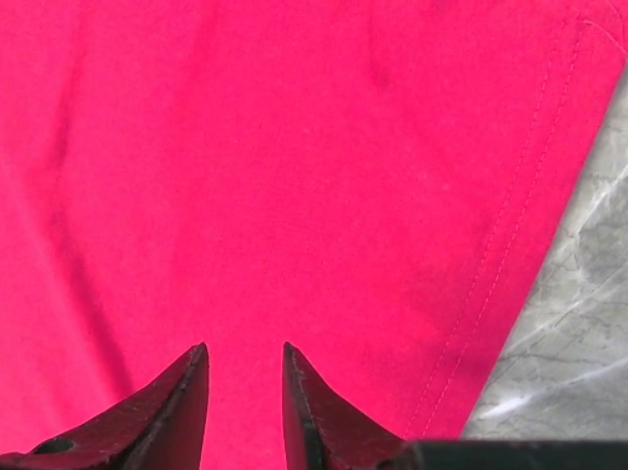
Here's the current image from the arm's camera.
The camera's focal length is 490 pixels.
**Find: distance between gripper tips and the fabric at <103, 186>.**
13.3 centimeters.

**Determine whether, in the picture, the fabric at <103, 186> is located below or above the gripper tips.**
Above.

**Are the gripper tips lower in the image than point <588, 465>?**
No.

